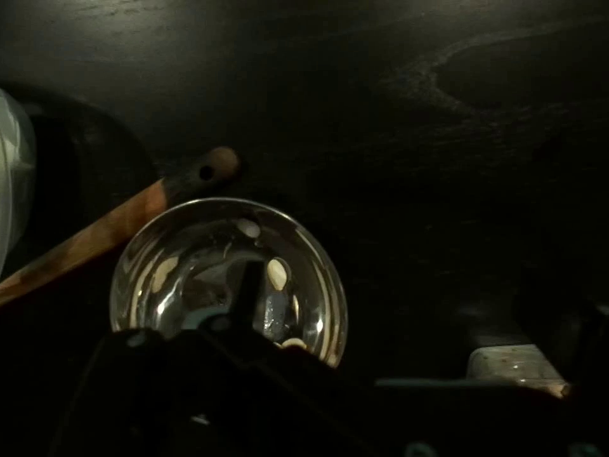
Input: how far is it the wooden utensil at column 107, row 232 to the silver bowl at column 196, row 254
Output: 6.4 centimeters
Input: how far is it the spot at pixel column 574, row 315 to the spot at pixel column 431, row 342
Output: 17.5 centimeters
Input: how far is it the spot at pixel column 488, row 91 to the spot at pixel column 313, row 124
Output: 9.9 centimeters
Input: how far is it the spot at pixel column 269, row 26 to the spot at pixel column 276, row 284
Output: 14.5 centimeters
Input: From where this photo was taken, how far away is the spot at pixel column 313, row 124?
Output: The camera is 27.1 centimeters from the spot at pixel column 313, row 124.
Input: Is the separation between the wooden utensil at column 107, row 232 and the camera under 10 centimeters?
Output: Nope
